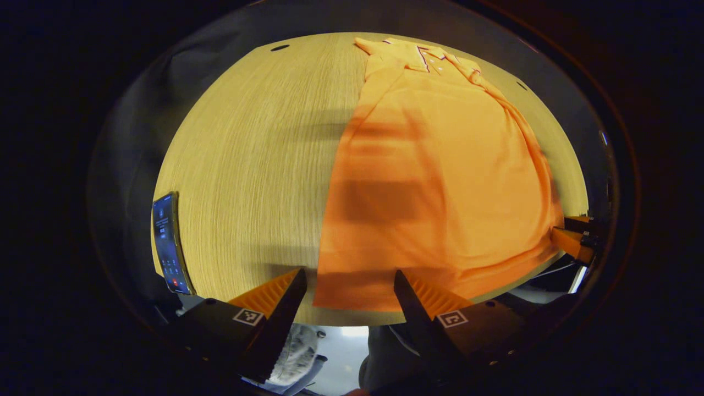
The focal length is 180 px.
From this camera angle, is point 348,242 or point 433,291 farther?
point 348,242

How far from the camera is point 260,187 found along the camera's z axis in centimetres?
16.5

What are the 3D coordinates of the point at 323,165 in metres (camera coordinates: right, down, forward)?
(-0.025, -0.040, 0.166)

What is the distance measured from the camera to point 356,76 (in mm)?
195

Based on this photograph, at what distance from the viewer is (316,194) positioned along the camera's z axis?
16.1cm

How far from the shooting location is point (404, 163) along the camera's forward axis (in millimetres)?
164

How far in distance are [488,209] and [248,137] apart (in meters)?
0.297

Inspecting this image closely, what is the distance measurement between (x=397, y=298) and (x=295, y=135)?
20.8 centimetres

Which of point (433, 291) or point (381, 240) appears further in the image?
point (381, 240)

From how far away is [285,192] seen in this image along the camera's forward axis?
0.162 m

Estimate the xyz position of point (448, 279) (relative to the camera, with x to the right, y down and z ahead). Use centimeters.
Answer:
(9.6, 8.5, 13.4)

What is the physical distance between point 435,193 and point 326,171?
0.353 feet

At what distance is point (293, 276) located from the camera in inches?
5.00

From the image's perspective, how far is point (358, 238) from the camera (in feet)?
0.494

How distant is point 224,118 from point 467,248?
14.82 inches

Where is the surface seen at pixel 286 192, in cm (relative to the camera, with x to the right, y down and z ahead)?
(-6.0, -1.0, 16.2)

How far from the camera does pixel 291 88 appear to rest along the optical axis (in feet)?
0.642

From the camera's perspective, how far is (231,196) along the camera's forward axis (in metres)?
0.166

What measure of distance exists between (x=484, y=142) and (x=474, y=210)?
109 millimetres

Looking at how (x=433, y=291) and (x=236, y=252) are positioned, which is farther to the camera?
(x=236, y=252)

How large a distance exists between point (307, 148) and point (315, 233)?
9.7 cm
